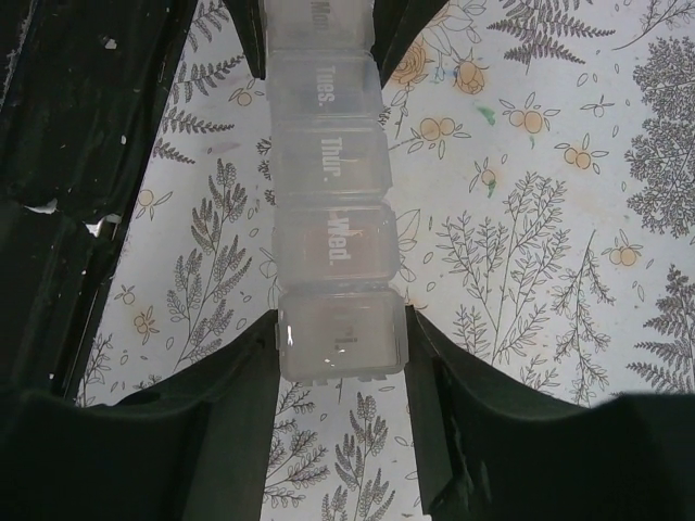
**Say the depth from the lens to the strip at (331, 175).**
14.5 cm

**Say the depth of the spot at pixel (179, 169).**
22.0 cm

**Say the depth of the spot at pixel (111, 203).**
21.8 cm

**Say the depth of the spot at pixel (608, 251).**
24.0 cm

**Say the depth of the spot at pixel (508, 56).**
24.2 cm

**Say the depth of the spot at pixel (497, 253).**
23.4 cm

